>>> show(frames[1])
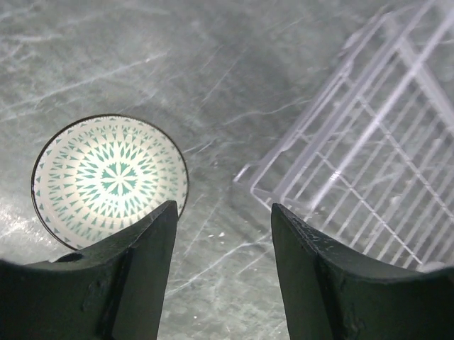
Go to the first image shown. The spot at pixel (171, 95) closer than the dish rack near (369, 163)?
yep

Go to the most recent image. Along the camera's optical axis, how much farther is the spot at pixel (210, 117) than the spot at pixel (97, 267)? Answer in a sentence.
Seen from the camera, the spot at pixel (210, 117) lies further off than the spot at pixel (97, 267) by about 241 mm.

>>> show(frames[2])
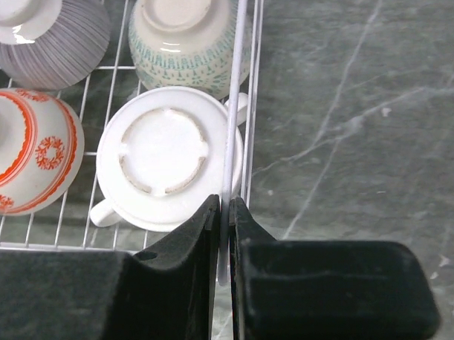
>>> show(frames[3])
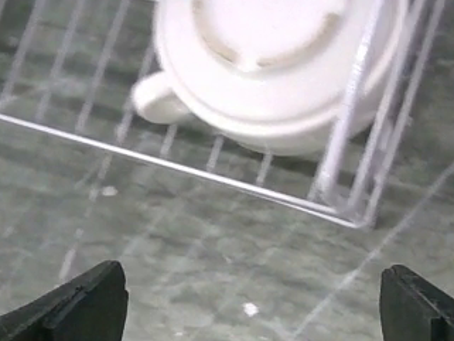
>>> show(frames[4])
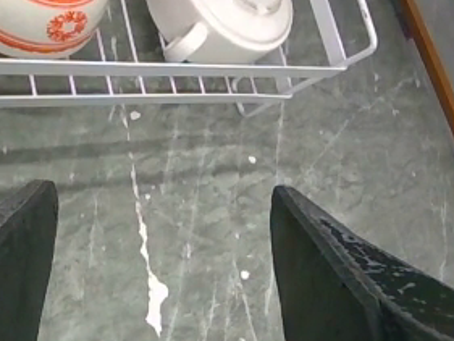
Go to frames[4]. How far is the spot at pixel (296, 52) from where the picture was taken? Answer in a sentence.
The camera is separated from the spot at pixel (296, 52) by 601 mm.

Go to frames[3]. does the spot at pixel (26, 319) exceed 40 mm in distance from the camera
yep

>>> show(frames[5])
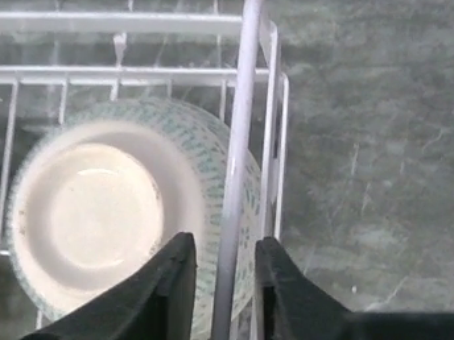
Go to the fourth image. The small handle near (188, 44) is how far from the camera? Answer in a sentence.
The small handle near (188, 44) sits 402 mm from the camera.

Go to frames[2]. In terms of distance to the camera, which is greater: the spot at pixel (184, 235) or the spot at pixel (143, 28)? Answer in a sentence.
Between the spot at pixel (184, 235) and the spot at pixel (143, 28), the more distant from the lens is the spot at pixel (143, 28).

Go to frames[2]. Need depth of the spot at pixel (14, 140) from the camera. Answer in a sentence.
The camera is separated from the spot at pixel (14, 140) by 213 mm.

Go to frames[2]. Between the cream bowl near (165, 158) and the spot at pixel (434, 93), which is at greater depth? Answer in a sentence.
Of the cream bowl near (165, 158) and the spot at pixel (434, 93), the more distant from the viewpoint is the spot at pixel (434, 93).

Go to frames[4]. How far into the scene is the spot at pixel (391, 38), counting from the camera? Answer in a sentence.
Looking through the camera, the spot at pixel (391, 38) is about 724 mm away.

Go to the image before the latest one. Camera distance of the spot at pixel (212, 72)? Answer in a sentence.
Judging by eye, the spot at pixel (212, 72) is 401 mm from the camera.

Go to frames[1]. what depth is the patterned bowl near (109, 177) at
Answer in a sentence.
The range from the camera to the patterned bowl near (109, 177) is 266 mm.

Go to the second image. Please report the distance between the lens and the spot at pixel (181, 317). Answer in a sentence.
Along the camera's viewing axis, the spot at pixel (181, 317) is 65 mm out.

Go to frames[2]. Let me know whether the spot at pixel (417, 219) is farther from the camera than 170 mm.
yep

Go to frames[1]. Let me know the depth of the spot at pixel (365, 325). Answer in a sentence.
Relative to the camera, the spot at pixel (365, 325) sits at a depth of 55 mm.

